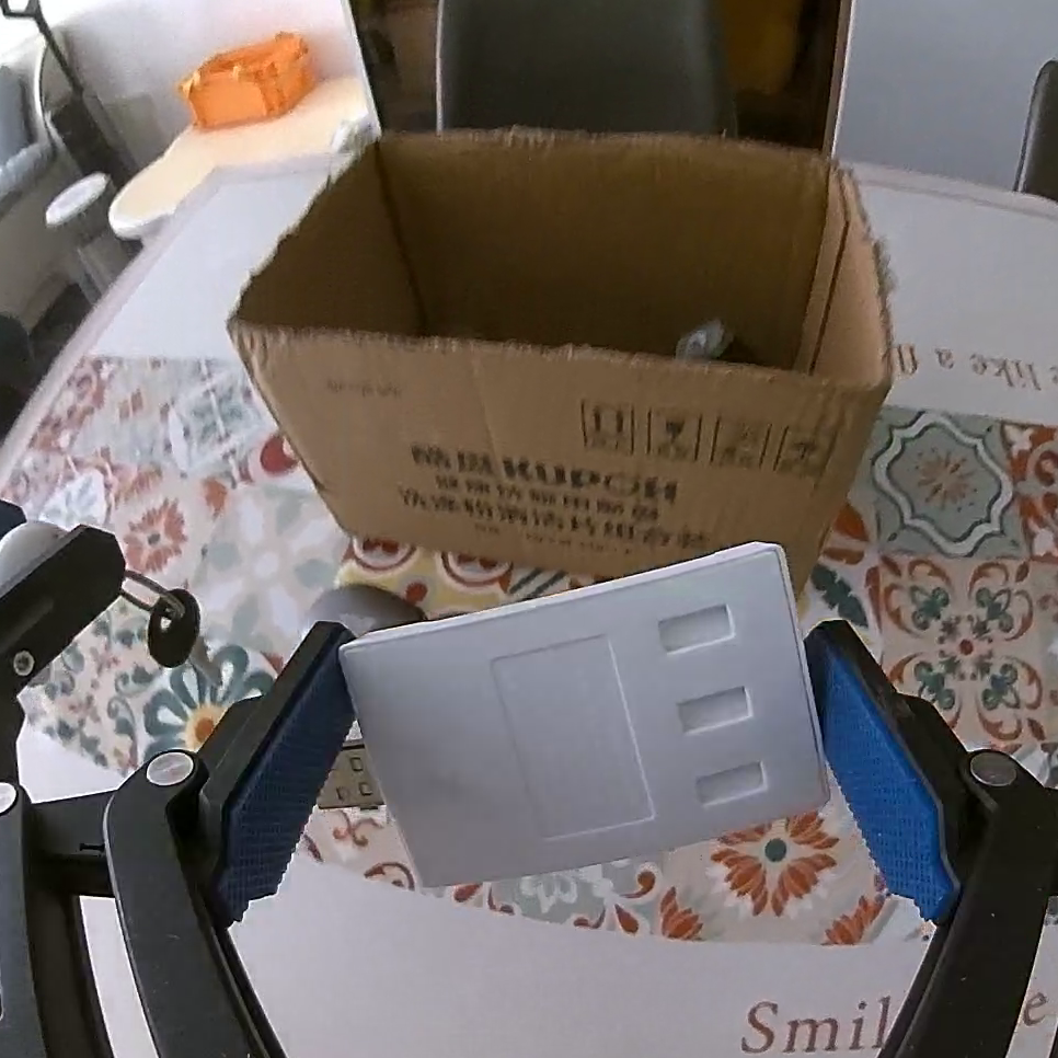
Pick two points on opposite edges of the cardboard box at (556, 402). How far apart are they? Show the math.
True span: about 20.3 cm
Endpoints: (549, 567), (570, 136)
Span in pixels = sqrt((570 - 549)^2 + (567 - 136)^2) = 432 px
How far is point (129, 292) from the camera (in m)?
0.519
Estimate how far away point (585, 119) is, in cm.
82.7
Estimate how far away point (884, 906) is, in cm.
21.8
